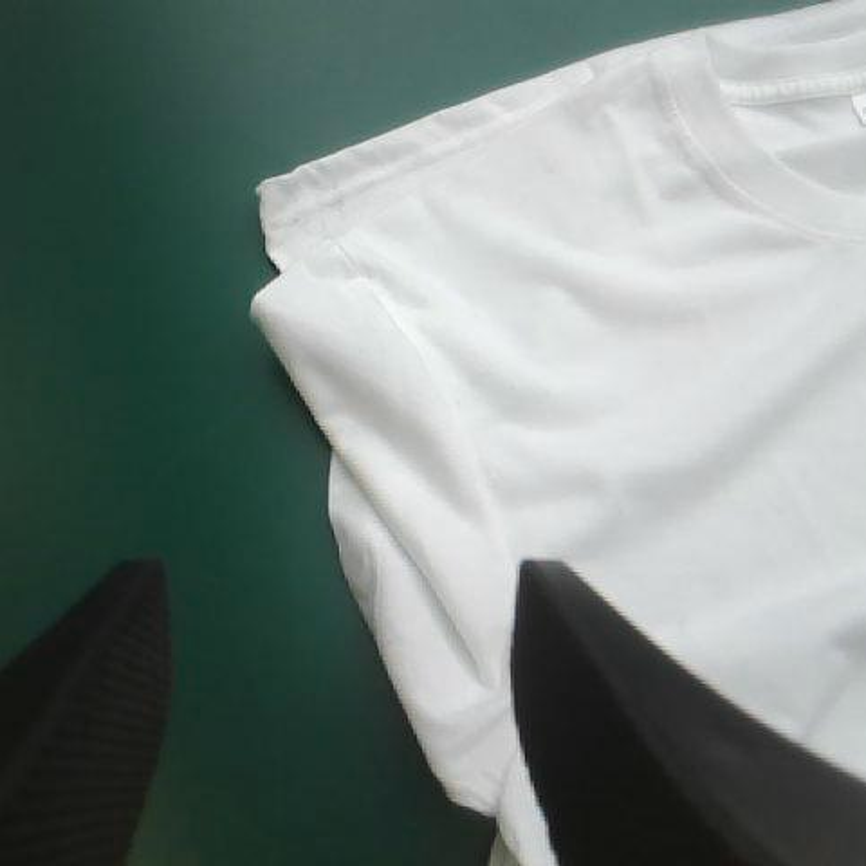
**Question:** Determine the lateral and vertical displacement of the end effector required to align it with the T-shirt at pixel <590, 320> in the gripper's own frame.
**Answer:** 105mm right, 31mm down

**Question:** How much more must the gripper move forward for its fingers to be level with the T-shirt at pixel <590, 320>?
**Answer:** roughly 250mm

